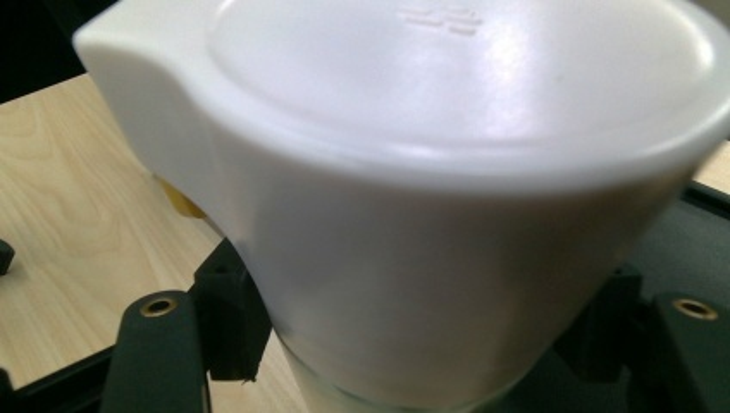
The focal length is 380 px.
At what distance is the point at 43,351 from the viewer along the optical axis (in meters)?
0.18

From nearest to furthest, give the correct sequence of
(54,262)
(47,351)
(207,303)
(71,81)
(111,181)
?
(207,303) < (47,351) < (54,262) < (111,181) < (71,81)

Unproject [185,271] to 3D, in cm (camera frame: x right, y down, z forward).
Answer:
(-9.8, 3.6, 20.4)

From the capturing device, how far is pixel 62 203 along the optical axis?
24.2 cm

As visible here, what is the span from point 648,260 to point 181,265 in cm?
24.5

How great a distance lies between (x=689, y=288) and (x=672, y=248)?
0.02 m

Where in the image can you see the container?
[448,172]

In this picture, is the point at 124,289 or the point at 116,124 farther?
the point at 116,124

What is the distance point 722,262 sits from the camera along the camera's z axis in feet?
0.60

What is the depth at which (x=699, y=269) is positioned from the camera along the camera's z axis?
18.3cm

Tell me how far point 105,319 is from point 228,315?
160mm

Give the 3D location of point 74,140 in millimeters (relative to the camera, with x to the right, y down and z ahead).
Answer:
(-225, -51, 288)

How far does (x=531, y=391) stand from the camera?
0.14 metres

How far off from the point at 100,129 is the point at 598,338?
35.1cm

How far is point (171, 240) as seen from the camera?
0.722ft

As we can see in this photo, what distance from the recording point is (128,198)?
0.801 ft

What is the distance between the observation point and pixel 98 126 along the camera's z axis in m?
0.30

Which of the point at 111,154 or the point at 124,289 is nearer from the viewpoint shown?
the point at 124,289
